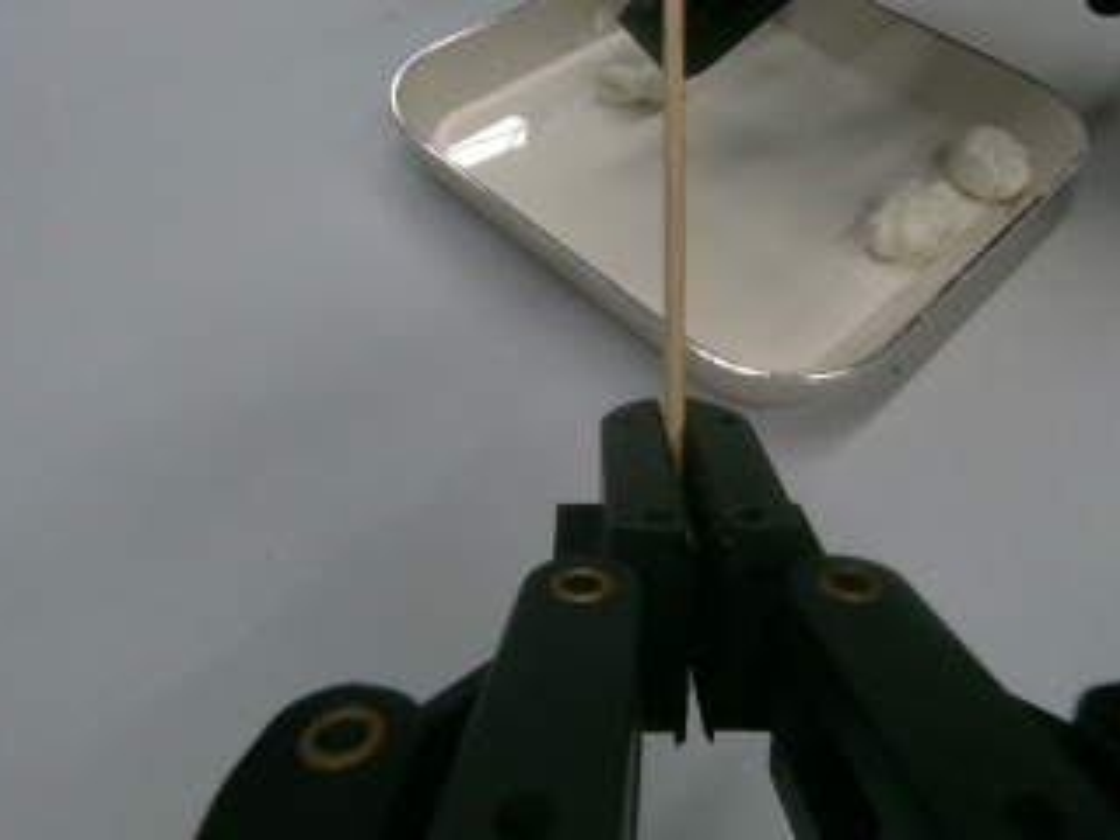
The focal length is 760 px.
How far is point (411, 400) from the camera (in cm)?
16.8
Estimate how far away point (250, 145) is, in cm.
21.6
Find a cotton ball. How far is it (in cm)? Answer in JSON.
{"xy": [988, 166], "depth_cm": 20.7}
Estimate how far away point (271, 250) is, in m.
0.193
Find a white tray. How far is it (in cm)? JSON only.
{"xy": [831, 106], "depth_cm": 23.5}
